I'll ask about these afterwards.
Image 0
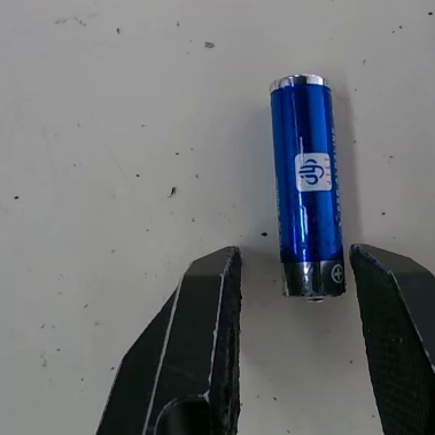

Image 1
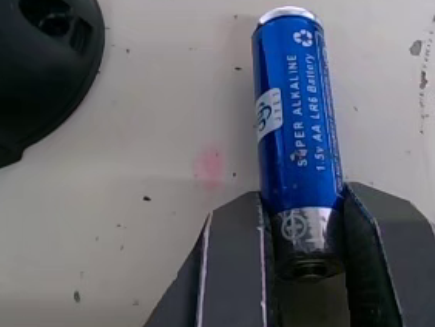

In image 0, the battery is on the right.
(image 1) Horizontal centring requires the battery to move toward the left.
